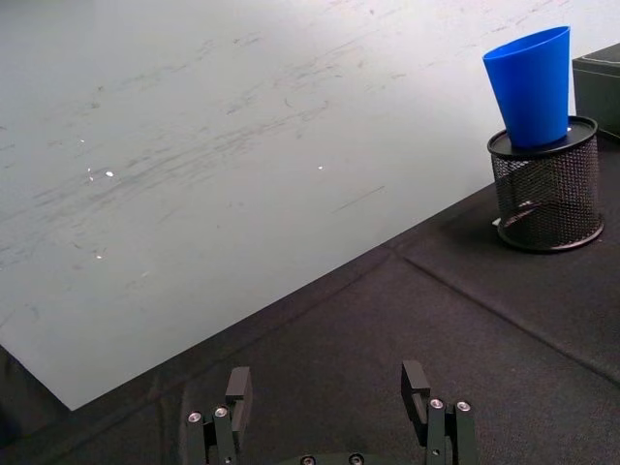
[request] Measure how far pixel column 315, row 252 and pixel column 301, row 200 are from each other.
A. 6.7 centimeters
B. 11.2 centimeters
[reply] B. 11.2 centimeters
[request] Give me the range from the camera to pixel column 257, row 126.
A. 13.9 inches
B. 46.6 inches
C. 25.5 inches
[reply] C. 25.5 inches
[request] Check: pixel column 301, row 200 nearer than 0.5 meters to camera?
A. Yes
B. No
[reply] B. No
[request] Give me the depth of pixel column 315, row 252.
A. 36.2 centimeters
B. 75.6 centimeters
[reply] B. 75.6 centimeters
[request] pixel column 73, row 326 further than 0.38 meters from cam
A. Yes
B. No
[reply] A. Yes
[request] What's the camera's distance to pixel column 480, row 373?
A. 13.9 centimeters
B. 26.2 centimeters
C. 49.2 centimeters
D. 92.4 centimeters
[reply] B. 26.2 centimeters
